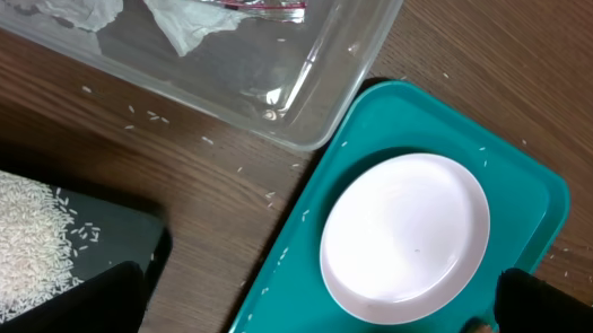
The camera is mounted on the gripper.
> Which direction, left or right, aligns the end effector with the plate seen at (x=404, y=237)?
right
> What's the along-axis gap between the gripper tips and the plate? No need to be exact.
~24 cm
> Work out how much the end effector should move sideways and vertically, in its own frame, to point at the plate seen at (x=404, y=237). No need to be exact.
9 cm to the right, then 18 cm down
